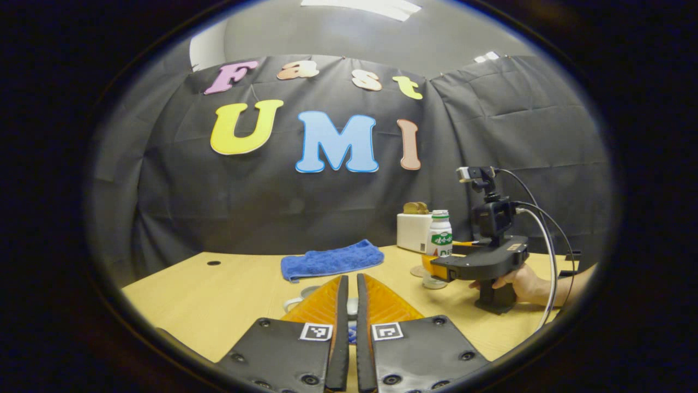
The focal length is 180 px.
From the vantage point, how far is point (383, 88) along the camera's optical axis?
0.843m

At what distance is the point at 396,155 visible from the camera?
2.673 feet

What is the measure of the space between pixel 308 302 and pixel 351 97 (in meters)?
0.968

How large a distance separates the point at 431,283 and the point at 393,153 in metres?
0.675

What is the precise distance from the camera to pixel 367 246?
64.7 cm

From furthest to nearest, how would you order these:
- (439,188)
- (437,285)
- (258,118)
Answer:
(439,188)
(258,118)
(437,285)

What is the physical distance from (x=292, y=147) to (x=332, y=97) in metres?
0.382

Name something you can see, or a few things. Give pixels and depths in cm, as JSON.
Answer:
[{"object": "small pale teapot lid", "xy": [353, 308], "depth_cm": 9.1}, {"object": "bottle", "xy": [440, 236], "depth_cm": 31.4}]

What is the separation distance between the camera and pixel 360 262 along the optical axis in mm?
535

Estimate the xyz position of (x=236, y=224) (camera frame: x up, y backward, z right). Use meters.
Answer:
(-0.115, -0.607, -0.479)

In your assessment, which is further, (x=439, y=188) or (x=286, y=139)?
(x=439, y=188)

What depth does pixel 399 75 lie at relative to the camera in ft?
2.963

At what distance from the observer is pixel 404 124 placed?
2.759ft

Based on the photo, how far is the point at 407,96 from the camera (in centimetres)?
88.5

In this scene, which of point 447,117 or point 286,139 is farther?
point 447,117

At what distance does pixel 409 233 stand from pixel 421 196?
275mm

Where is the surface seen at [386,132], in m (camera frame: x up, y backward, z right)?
(0.382, -0.810, 0.171)

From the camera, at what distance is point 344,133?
734 mm
